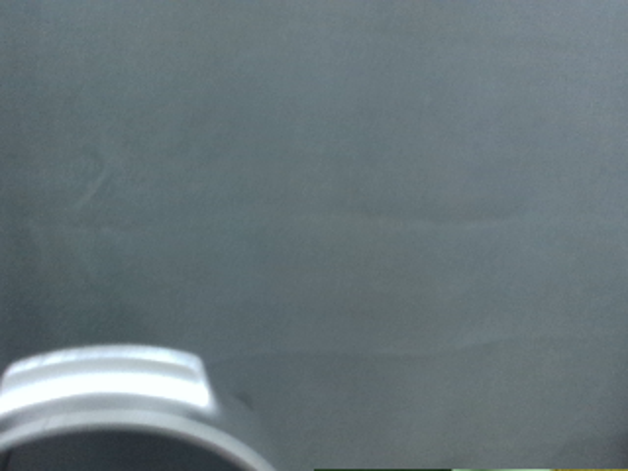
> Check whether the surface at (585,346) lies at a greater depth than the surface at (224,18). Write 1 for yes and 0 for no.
1
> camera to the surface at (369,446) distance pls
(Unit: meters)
0.578 metres.
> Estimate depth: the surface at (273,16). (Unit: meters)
0.410 metres.
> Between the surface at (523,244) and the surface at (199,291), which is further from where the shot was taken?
The surface at (523,244).
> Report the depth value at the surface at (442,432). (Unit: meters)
0.598 metres.
